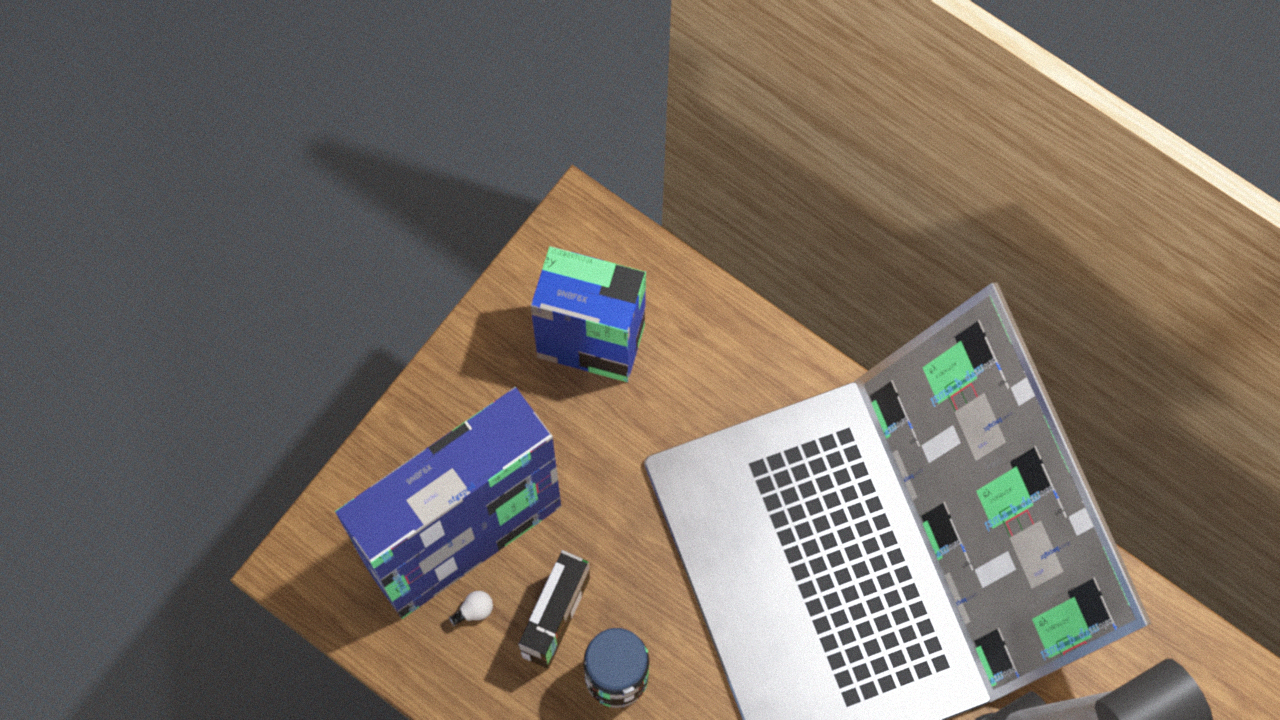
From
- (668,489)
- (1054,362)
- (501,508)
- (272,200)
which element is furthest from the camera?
(272,200)

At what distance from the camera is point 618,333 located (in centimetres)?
199.8

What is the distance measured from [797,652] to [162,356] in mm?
1186

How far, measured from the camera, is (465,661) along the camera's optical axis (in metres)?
2.052

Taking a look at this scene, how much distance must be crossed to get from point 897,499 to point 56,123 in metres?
1.477

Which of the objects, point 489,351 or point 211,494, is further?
point 211,494

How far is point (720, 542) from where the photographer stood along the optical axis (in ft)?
6.817

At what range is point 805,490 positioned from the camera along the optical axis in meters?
2.094

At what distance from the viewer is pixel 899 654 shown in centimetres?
204.4

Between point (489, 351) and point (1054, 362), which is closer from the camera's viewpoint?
point (489, 351)

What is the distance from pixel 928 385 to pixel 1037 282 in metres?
0.218

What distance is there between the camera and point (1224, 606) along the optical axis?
2.621 metres

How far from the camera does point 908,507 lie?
6.856 feet

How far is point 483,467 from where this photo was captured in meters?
1.839

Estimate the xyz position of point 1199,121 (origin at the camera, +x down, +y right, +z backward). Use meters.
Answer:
(-0.342, 0.802, -2.975)

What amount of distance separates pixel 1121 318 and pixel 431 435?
2.350 feet

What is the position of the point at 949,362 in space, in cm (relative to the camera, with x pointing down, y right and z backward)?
(0.2, 30.2, -202.7)
